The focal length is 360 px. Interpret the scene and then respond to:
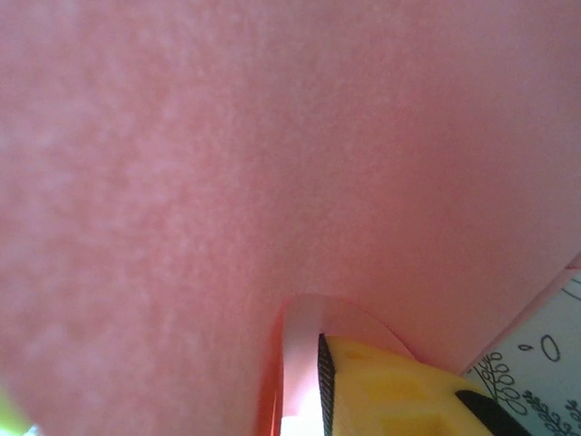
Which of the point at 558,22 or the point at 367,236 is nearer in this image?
the point at 558,22

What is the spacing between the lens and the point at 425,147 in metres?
0.068

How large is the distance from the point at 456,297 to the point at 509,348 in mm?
14

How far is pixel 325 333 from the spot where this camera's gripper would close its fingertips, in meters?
0.009

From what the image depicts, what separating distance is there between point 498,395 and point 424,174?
0.046 m

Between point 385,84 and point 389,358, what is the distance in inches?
2.20

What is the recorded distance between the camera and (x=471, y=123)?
6.1 centimetres

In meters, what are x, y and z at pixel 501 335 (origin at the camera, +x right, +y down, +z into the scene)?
(0.041, 0.023, 0.069)

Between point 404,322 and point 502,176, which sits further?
point 404,322

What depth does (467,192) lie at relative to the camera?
67 mm

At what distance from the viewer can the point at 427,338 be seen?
83 millimetres

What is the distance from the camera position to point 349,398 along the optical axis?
2.39 inches

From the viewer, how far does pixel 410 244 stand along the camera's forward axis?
7.8 centimetres

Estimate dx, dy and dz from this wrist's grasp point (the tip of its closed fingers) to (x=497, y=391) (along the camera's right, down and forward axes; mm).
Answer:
(39, -1, -24)

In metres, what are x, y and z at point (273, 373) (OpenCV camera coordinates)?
(-0.005, 0.039, 0.088)

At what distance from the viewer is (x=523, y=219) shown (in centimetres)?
6.4

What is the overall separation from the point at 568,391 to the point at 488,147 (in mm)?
43

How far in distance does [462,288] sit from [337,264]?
2.8 cm

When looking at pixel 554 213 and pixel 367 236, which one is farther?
pixel 367 236

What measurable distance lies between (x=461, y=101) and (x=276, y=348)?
0.224ft

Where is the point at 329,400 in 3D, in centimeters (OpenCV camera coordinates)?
(0.8, 3.9, 7.6)

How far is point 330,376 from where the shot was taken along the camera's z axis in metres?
0.073

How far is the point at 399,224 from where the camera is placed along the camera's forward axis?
7.7 centimetres
